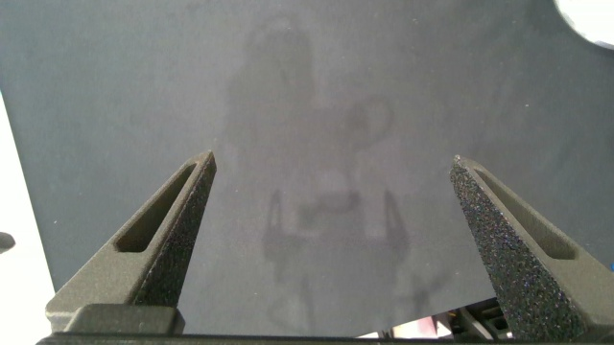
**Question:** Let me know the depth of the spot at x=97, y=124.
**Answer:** about 12.1 inches

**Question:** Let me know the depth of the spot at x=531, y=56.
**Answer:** about 11.2 inches

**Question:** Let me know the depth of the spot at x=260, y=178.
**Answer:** about 11.8 inches

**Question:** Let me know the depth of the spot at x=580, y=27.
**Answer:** about 10.9 inches

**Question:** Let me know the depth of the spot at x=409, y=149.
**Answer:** about 11.4 inches

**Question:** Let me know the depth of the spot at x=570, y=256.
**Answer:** about 3.1 inches

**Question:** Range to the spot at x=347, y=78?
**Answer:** about 11.6 inches

